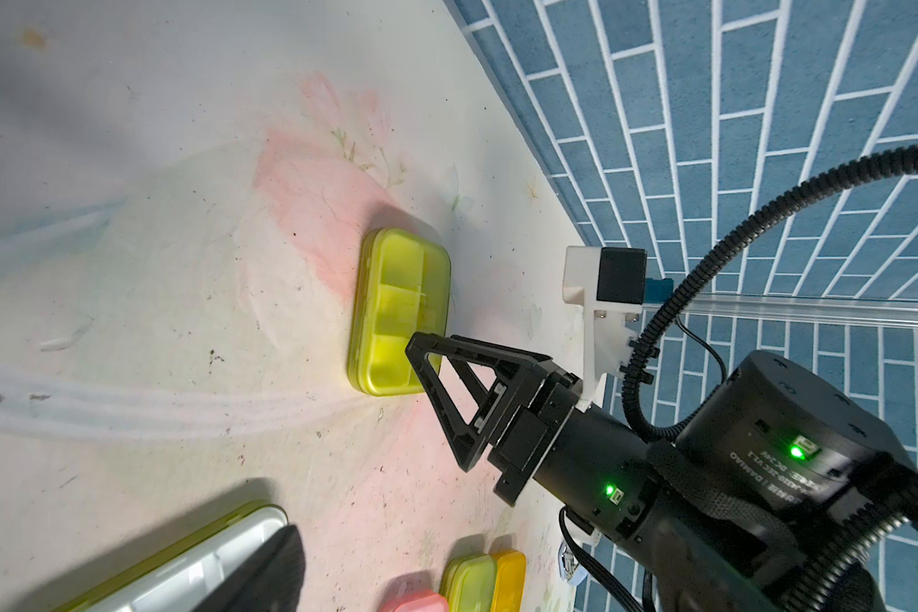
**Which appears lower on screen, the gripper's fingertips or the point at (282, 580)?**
the point at (282, 580)

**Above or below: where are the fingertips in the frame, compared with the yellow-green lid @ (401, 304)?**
below

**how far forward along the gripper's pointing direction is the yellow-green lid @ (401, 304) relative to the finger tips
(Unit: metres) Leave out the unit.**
0.163

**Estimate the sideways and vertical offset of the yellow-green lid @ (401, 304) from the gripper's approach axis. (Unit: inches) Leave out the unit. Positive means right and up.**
-2.0, -0.9

